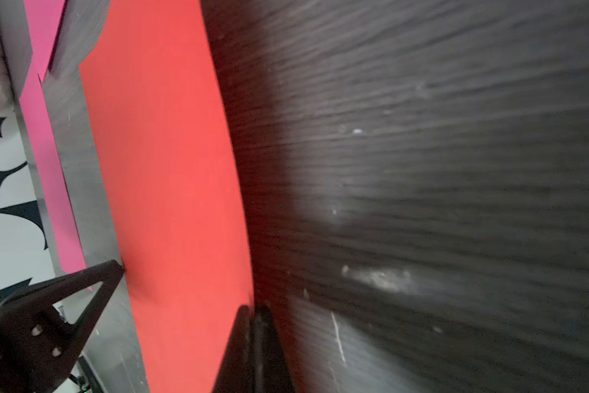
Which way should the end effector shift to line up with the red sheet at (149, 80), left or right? left
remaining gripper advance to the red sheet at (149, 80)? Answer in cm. 7.2 centimetres
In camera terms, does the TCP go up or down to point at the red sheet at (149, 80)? up
